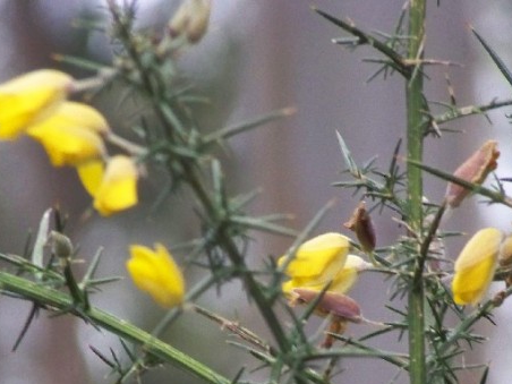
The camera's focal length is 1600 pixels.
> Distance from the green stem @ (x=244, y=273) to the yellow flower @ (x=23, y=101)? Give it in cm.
4.8 cm.
